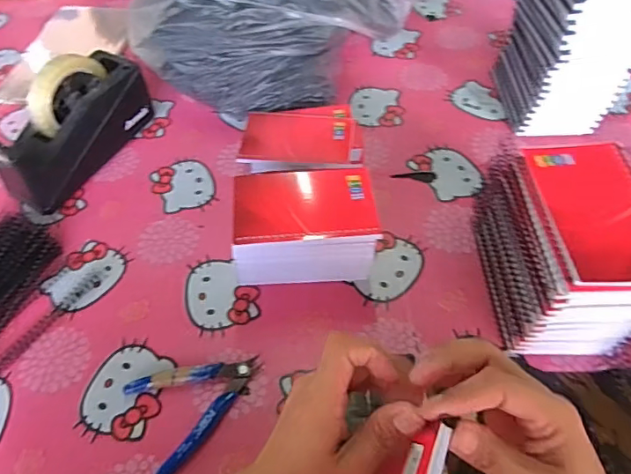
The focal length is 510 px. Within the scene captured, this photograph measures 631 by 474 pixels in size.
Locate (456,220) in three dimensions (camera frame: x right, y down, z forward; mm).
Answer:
(155, -20, 579)

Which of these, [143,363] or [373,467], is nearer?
[373,467]

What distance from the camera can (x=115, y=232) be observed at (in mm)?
576

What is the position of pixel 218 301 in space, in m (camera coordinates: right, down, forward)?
(-0.101, 0.065, 0.526)

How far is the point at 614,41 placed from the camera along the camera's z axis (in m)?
0.534

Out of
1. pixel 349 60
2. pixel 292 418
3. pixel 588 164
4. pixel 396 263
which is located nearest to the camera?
pixel 292 418

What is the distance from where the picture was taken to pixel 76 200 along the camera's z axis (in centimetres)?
59.8

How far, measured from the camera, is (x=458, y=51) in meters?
0.763

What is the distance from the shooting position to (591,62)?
1.809ft

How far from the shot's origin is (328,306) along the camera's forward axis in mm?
525

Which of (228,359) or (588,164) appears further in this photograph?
(228,359)

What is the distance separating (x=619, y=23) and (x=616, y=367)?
33.6 centimetres

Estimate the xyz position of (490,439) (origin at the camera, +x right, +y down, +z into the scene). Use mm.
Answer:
(93, 107, 296)

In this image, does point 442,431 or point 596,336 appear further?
point 596,336

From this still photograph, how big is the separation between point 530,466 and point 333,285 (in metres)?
0.271

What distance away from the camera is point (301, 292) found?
20.99 inches

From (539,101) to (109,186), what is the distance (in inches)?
20.92

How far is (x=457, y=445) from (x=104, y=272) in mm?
404

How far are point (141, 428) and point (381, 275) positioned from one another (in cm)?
27.1

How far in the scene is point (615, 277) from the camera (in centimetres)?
37.7

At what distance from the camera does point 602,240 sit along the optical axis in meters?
0.395

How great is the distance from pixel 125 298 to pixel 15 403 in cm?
13.3

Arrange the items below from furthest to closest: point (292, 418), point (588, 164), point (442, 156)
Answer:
point (442, 156), point (588, 164), point (292, 418)
